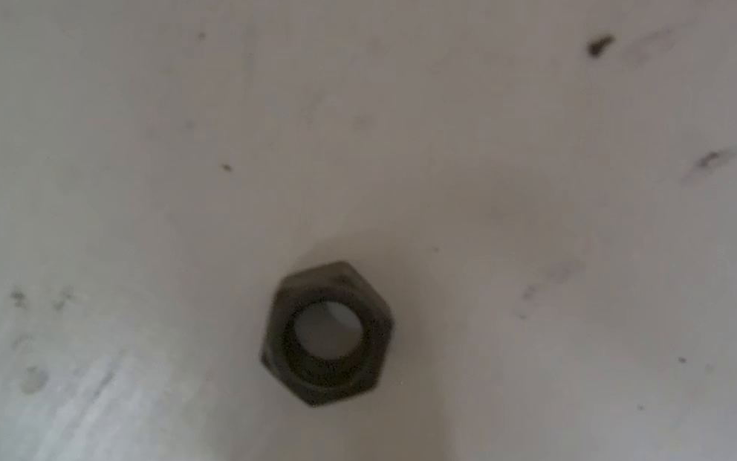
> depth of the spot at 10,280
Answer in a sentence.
That's 89 mm.
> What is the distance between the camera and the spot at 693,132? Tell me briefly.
Somewhere near 92 mm.
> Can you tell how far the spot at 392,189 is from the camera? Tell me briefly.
91 mm, roughly.
